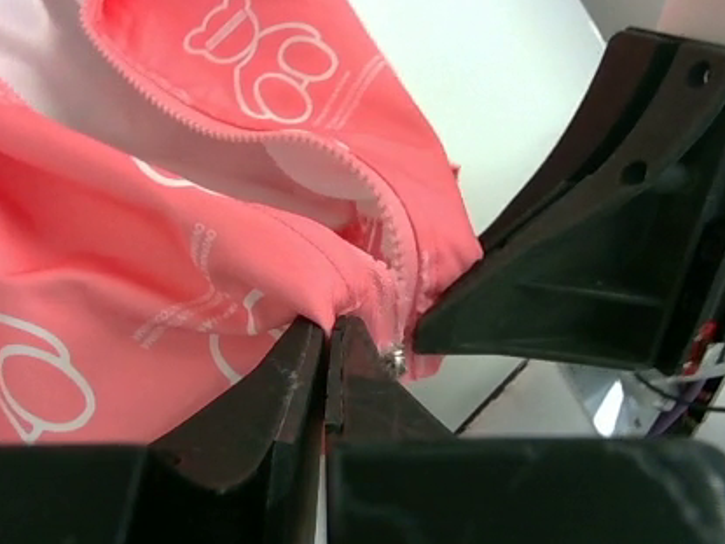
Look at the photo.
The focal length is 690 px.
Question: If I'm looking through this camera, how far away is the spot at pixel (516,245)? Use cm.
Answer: 20.9 centimetres

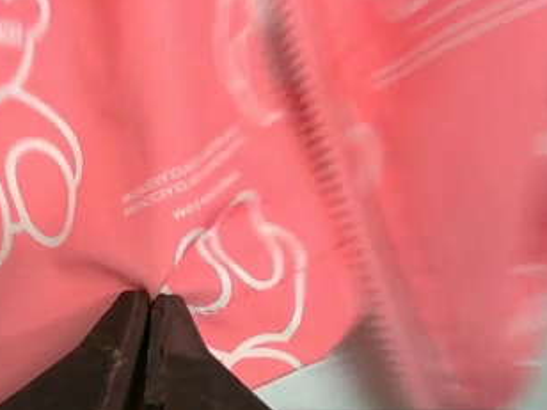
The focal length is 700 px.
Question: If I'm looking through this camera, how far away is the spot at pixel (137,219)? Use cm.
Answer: 14.8 centimetres

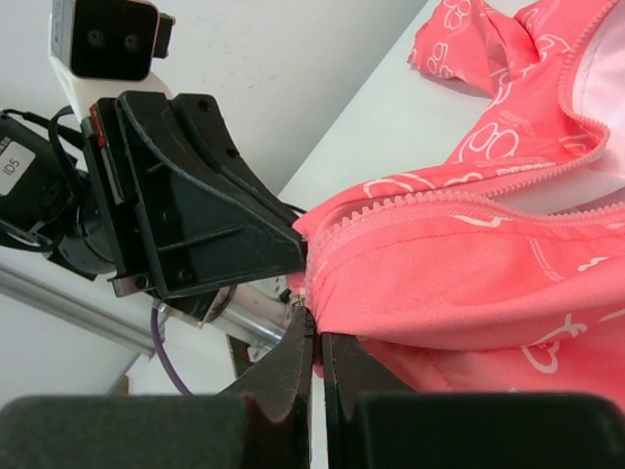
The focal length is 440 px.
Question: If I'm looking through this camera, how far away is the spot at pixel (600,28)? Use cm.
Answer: 26.6 centimetres

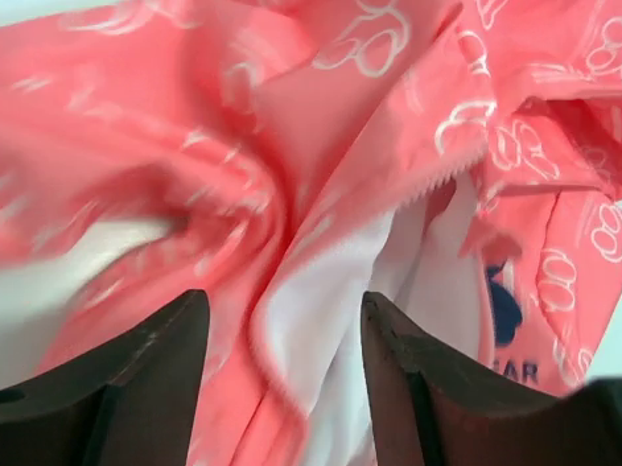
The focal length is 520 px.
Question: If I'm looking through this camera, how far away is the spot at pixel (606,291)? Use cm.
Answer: 36.2 centimetres

